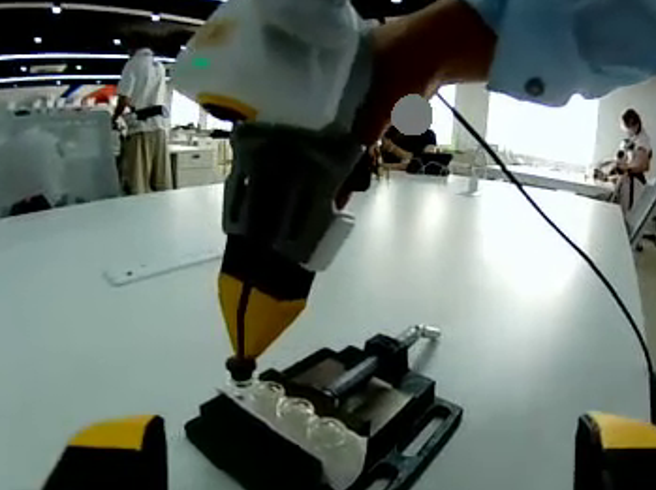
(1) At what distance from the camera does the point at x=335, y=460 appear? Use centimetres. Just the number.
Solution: 18.1
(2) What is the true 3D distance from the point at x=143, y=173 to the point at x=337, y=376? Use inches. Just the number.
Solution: 115.3
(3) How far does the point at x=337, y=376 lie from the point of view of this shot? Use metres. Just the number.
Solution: 0.269
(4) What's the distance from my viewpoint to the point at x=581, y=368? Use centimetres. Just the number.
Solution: 30.9
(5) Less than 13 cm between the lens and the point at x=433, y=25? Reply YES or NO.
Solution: NO.
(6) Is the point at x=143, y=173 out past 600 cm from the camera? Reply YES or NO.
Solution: NO.
